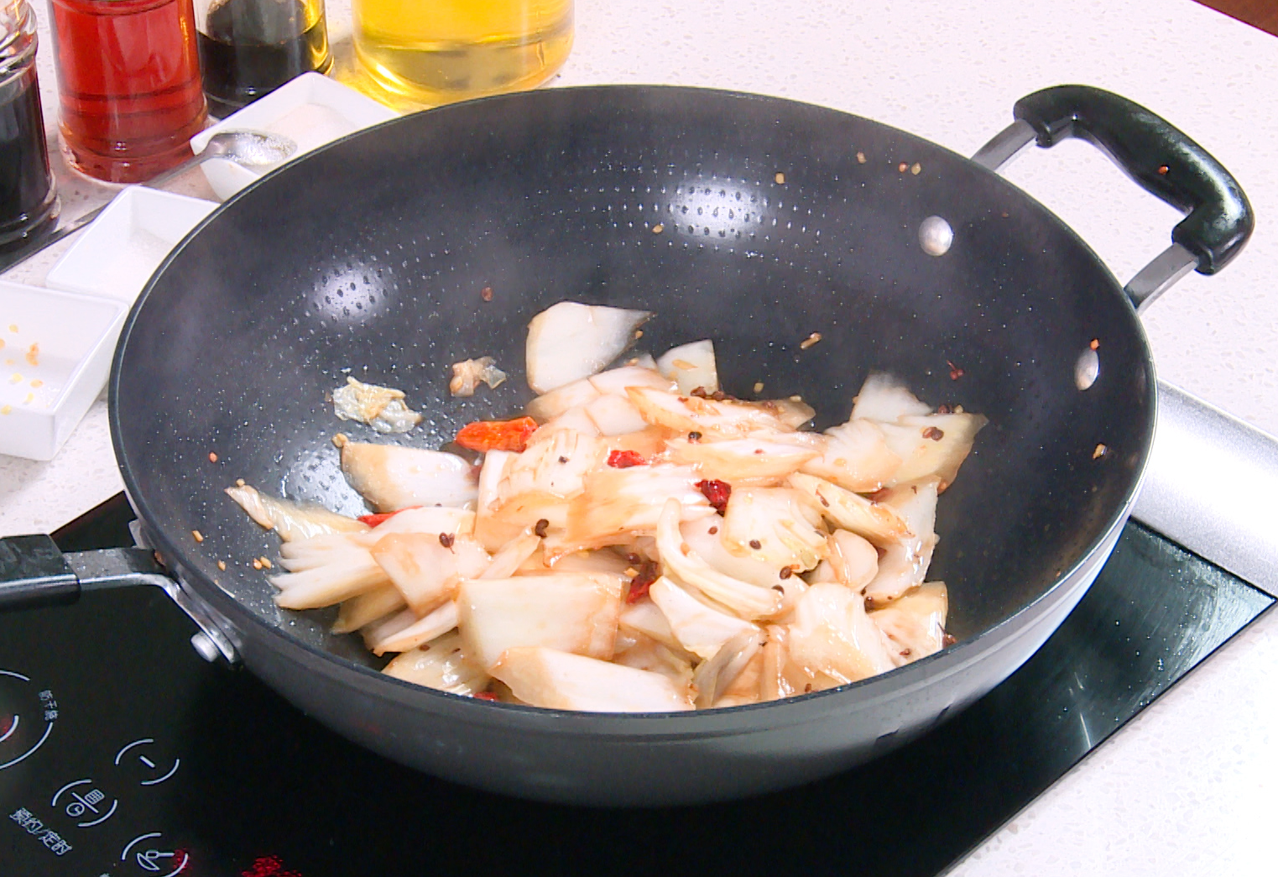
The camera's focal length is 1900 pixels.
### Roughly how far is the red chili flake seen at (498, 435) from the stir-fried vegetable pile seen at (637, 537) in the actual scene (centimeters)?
8.5

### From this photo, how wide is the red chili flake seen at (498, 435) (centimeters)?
1.0

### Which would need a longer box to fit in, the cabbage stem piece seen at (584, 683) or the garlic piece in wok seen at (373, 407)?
cabbage stem piece

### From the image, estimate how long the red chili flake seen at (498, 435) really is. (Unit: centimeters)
2.9

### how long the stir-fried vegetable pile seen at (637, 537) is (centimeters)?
20.7

